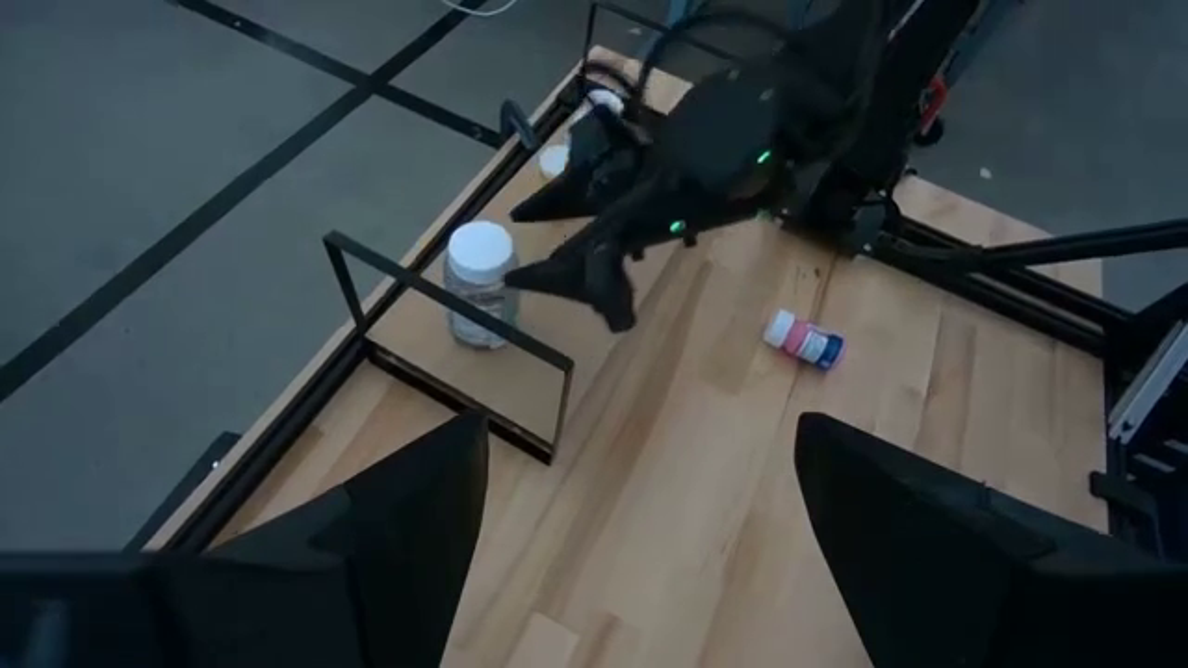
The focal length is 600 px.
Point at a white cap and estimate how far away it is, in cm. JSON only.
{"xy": [479, 240], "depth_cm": 46.6}
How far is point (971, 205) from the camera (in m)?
0.819
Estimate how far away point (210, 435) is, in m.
1.342
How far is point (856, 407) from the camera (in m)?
0.623
